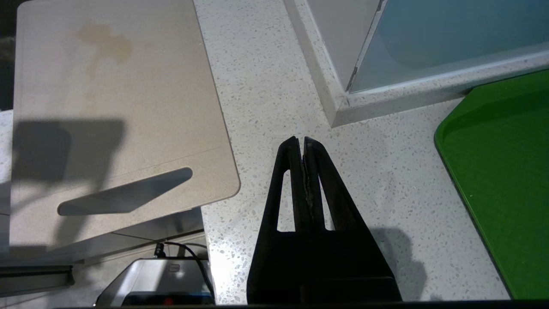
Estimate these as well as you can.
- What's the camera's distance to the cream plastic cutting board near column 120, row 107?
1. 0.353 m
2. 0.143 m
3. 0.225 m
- 1. 0.353 m
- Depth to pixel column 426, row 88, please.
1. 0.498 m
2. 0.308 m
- 2. 0.308 m
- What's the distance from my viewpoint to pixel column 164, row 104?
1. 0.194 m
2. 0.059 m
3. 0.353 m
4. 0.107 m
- 3. 0.353 m
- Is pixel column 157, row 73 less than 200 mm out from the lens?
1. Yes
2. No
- 2. No
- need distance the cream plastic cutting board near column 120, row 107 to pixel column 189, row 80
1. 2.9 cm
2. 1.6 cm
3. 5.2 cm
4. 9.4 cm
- 4. 9.4 cm
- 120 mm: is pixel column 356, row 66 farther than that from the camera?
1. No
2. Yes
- 2. Yes
